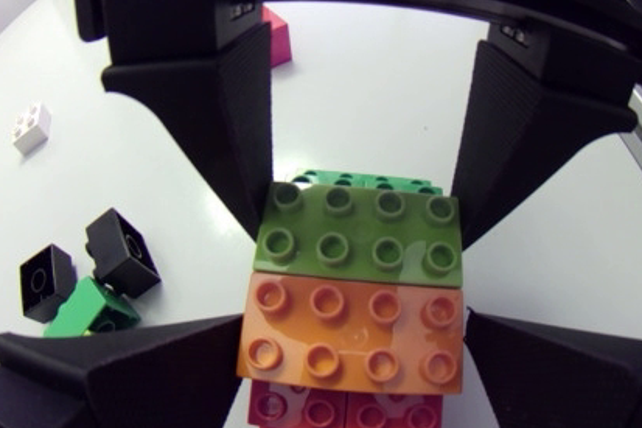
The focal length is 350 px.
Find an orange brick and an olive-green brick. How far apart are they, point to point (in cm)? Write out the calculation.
Orange brick: at (353, 332), depth: about 9.3 cm
Olive-green brick: at (358, 243), depth: about 10.4 cm
Difference in the image plane: about 2.4 cm
Depth difference = 10.4 - 9.3 = 1.1 cm
Straight-line distance = sqrt(difference in the image plane^2 + depth difference^2) = sqrt(2.4^2 + 1.1^2) = 2.6 cm
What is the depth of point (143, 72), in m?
0.060
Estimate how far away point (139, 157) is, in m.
0.185
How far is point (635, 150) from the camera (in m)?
0.203
